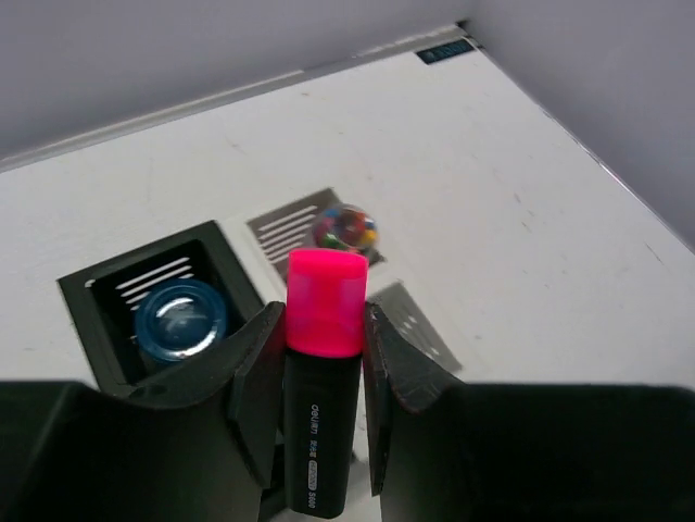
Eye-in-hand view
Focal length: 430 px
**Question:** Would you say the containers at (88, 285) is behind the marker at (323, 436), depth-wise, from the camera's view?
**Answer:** yes

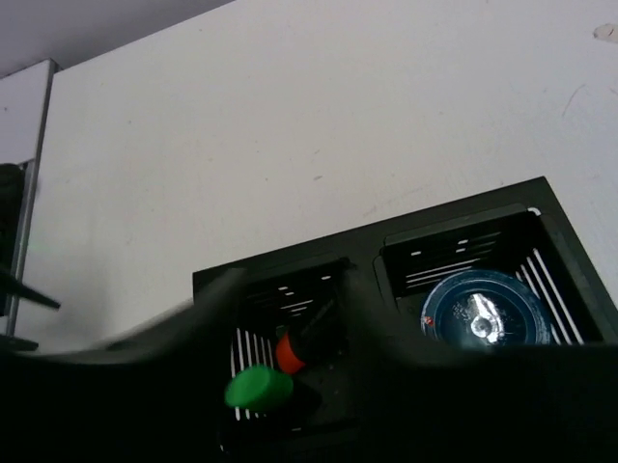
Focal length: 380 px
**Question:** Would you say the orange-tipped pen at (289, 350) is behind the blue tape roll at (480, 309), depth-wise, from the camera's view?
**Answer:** yes

